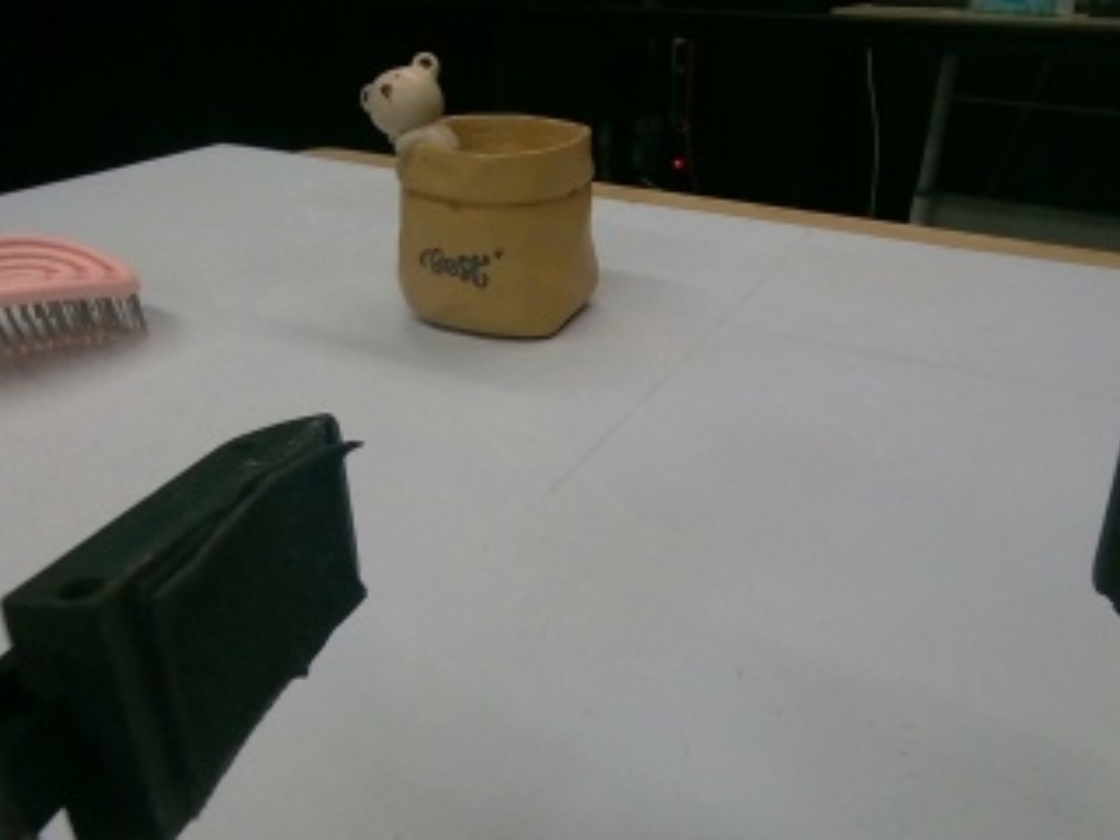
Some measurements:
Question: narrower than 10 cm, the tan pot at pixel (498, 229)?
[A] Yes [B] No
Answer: [A]

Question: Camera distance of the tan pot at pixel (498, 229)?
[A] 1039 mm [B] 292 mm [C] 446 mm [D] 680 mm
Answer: [B]

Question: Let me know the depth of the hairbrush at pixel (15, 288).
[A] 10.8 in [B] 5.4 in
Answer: [A]

